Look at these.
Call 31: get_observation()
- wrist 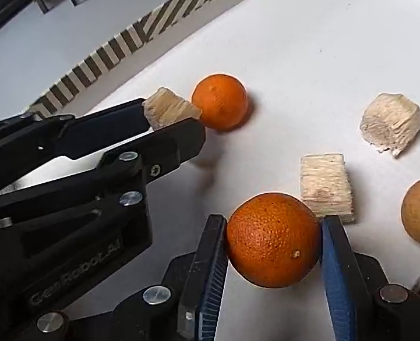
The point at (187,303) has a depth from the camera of 8.0cm.
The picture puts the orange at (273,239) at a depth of 10.4cm.
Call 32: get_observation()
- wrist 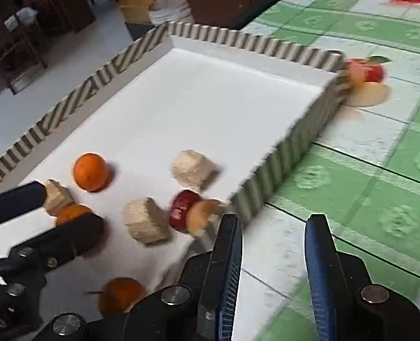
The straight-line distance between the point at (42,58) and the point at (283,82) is 343.7cm.
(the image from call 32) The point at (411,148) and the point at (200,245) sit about 15.4cm from each other.
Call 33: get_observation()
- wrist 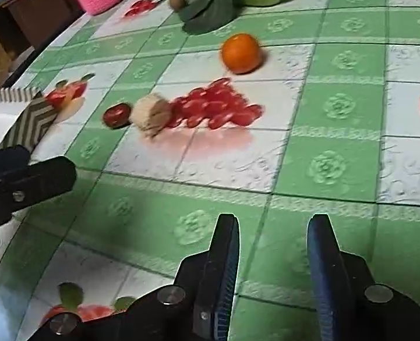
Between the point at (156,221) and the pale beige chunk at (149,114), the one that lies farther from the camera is the pale beige chunk at (149,114).
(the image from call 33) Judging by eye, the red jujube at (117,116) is 28.6cm from the camera.
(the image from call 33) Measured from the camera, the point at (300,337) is 14.4cm away.
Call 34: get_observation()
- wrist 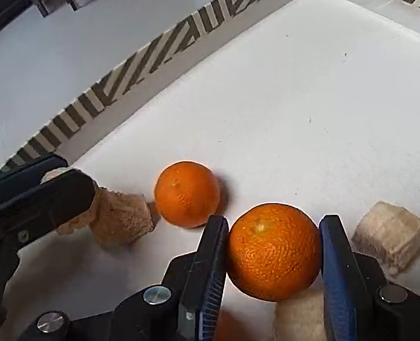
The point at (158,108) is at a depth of 22.3cm.
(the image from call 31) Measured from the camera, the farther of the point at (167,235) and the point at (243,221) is the point at (167,235).
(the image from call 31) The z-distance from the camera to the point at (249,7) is 25.5cm.
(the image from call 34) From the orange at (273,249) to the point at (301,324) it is 3.0cm.
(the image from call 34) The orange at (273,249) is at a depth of 10.3cm.
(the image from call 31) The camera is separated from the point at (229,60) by 23.0cm.
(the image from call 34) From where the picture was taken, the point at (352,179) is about 15.7cm away.
